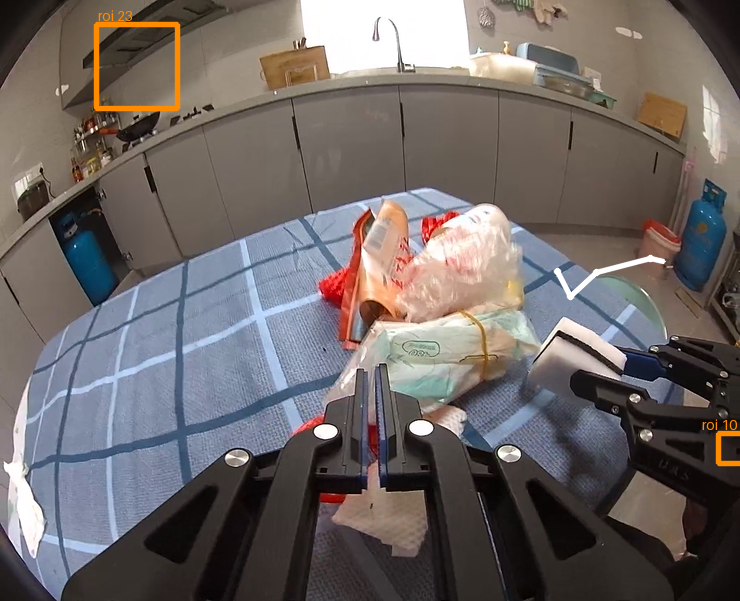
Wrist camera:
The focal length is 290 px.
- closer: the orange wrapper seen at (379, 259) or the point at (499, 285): The point at (499, 285).
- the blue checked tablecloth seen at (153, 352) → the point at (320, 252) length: 25.0 cm.
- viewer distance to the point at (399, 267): 27.2 cm.
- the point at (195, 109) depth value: 102.9 cm.
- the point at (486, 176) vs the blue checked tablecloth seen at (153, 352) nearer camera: The blue checked tablecloth seen at (153, 352).
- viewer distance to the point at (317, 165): 109.8 cm.
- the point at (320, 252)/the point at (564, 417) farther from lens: The point at (320, 252).
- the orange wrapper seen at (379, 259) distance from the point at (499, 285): 11.5 cm.
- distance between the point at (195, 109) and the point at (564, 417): 174.0 cm.
